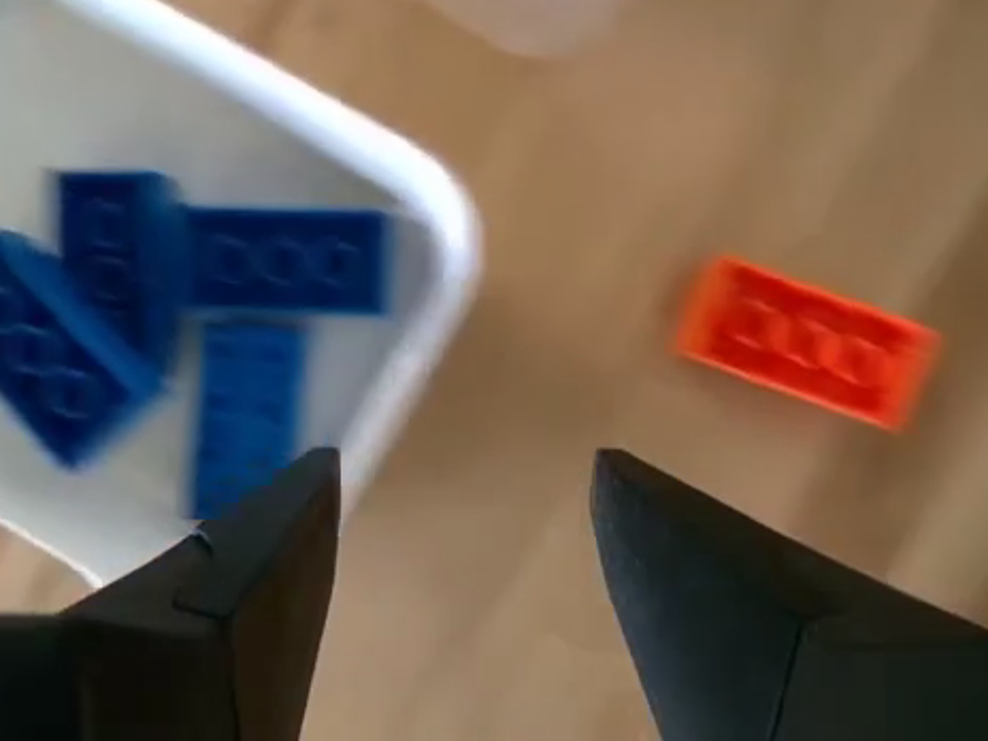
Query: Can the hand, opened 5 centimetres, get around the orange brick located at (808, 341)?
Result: yes
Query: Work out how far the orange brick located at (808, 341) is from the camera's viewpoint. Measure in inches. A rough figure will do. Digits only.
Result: 8
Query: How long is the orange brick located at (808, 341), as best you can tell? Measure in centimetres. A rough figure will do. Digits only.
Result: 8
